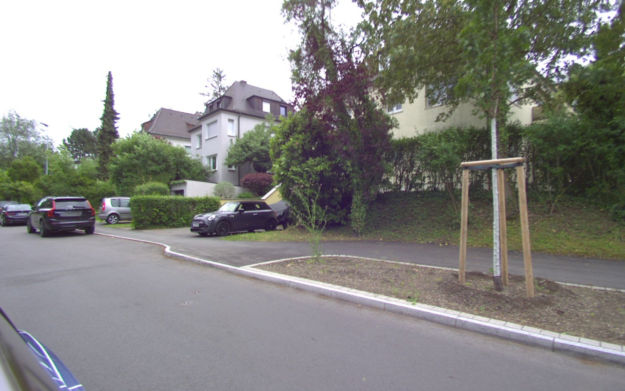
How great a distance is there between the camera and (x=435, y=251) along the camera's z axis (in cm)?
807

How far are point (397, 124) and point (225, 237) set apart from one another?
307 inches

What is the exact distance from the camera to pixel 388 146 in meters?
10.3

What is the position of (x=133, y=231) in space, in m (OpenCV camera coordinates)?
(-8.81, 1.71, 16.03)

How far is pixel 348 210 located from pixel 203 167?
17.3 m

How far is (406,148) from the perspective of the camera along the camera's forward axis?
13053 millimetres

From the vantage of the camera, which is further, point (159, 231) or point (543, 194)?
point (159, 231)

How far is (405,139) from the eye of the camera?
44.7ft

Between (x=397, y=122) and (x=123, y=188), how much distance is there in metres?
20.3

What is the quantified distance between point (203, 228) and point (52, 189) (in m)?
24.0

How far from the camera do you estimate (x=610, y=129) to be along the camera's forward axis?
8855 millimetres

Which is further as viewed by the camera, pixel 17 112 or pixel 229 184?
pixel 17 112

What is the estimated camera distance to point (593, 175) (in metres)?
9.85

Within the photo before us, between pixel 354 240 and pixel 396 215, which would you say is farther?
pixel 396 215

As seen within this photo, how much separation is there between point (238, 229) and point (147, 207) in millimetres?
6092

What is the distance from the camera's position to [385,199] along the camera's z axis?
1328cm

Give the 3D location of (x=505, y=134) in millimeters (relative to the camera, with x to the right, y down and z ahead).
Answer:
(5707, -1734, 9734)

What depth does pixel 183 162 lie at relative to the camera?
25819 mm

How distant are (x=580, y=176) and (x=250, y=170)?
21.3 metres

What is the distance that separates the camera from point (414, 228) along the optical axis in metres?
10.6

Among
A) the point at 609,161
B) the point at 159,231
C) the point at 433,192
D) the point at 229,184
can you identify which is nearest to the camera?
the point at 609,161

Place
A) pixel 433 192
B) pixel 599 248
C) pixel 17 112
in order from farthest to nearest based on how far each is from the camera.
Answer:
pixel 17 112 > pixel 433 192 > pixel 599 248

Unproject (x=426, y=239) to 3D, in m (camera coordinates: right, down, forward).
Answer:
(3.40, 1.26, 9.79)
